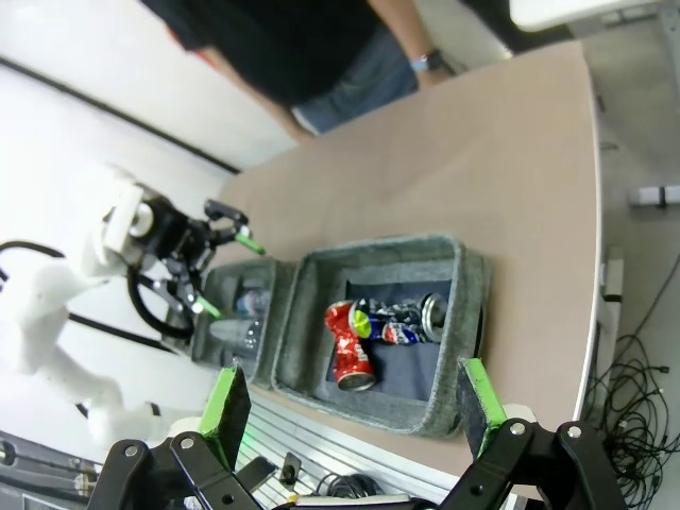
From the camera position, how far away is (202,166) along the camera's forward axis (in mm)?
1762

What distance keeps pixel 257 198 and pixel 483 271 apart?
0.755 metres

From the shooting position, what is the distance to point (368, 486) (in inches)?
23.89

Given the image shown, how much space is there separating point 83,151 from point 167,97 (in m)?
0.455

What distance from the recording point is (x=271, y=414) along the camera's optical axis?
35.53 inches

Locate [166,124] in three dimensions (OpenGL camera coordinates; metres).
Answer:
(-0.815, 0.644, -1.609)

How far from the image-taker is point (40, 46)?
1.096 m

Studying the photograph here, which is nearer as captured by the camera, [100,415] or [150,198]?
[150,198]

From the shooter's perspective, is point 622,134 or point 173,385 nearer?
point 622,134

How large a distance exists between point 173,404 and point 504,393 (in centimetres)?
161.5

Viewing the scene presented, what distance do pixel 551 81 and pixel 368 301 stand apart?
1.339ft

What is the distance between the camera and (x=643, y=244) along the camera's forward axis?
3.109 ft

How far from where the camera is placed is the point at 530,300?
1.282 ft

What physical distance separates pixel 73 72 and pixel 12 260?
85.2cm

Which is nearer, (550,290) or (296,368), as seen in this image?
(550,290)

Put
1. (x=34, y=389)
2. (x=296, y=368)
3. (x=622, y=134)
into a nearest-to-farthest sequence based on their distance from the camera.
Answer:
(x=296, y=368), (x=622, y=134), (x=34, y=389)

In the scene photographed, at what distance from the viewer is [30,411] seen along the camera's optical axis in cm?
124.0

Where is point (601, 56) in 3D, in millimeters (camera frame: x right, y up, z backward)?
(1087, 855, -1182)

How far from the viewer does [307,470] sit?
2.428 ft

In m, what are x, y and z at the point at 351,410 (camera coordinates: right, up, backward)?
(0.014, -0.199, -0.493)

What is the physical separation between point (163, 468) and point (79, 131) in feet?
6.039

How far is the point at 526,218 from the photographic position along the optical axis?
42.7 cm

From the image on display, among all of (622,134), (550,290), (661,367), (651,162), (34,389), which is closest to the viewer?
(550,290)
